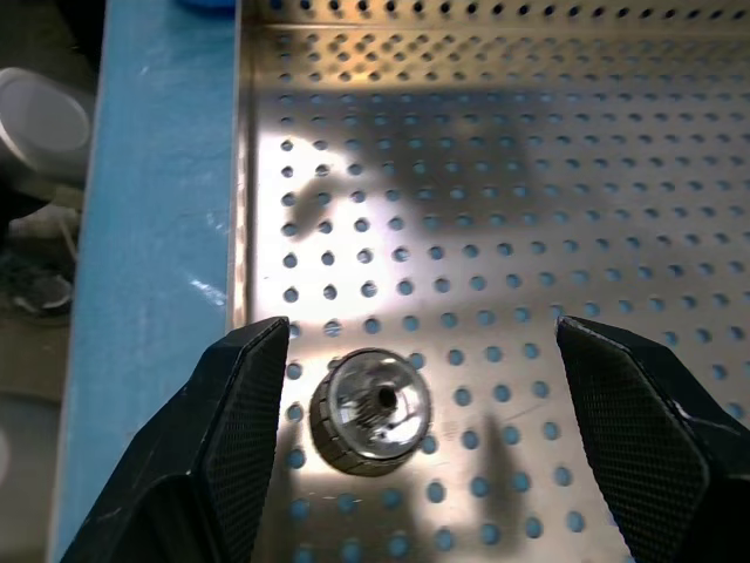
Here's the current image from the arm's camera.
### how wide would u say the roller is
3.3 centimetres

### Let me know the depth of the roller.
13.0 centimetres

